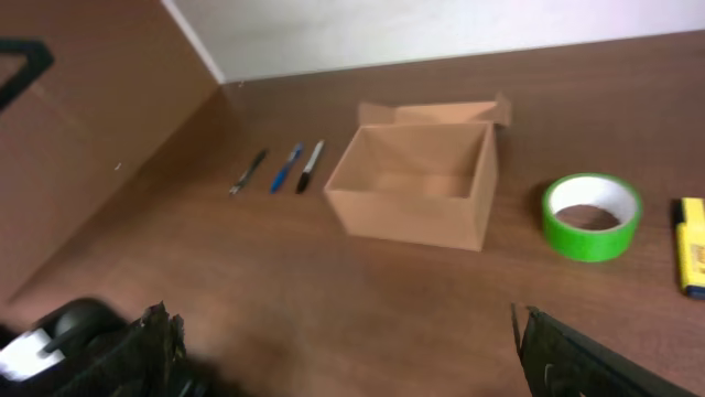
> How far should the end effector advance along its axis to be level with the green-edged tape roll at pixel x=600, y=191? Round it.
About 31 cm.
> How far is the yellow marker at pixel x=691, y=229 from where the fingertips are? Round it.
About 44 cm.
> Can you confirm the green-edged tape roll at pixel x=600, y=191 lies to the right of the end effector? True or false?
True.
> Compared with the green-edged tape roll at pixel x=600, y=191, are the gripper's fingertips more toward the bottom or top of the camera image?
Bottom.
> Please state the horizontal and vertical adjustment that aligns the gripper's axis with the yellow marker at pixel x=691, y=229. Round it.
Right by 35 cm, then down by 11 cm.
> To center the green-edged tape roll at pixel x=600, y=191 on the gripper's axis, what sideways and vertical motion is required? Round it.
Right by 29 cm, then down by 9 cm.
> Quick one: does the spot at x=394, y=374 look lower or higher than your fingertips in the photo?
Lower.
